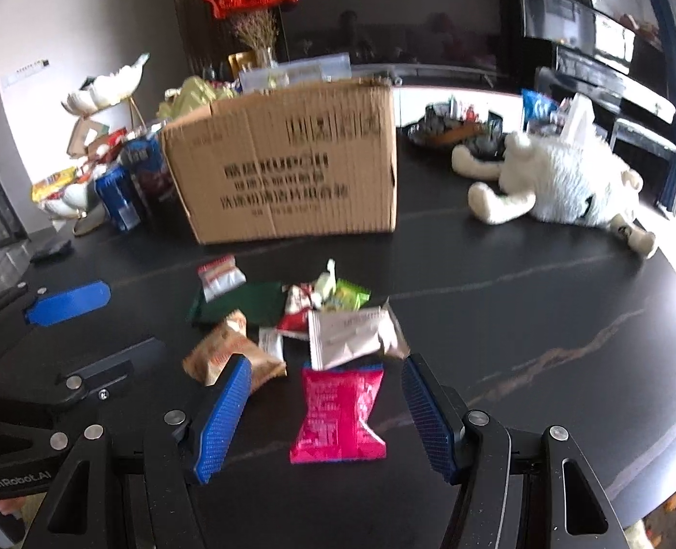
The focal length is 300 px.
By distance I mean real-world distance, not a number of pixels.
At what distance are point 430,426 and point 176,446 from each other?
0.076 meters

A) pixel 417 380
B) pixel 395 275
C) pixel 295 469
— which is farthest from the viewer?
pixel 395 275

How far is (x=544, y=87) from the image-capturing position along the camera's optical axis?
103.2 cm

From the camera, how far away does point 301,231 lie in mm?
320

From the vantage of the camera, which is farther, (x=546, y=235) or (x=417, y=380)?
(x=546, y=235)

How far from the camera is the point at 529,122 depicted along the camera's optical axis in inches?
16.61

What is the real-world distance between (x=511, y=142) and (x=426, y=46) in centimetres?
142.7

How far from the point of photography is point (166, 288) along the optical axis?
29.5 centimetres

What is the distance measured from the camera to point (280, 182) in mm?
278

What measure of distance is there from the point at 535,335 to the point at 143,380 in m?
0.346

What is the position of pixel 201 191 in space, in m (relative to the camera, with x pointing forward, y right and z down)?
(0.283, -0.143, -0.089)

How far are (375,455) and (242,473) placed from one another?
0.090m

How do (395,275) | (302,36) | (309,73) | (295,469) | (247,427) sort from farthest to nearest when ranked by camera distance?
(302,36) > (309,73) > (395,275) > (247,427) > (295,469)

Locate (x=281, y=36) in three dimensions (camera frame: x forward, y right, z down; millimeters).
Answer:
(1205, -288, -1286)

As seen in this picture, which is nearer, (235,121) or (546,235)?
(235,121)

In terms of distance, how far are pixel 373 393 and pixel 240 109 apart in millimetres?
253

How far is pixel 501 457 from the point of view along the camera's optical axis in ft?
0.184

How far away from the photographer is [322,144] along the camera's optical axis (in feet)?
0.819

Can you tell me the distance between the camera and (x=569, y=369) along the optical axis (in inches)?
7.21

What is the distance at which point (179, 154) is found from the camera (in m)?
0.253

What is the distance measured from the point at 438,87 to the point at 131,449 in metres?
1.523

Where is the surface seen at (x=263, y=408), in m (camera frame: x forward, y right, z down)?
(0.196, -0.053, 0.097)
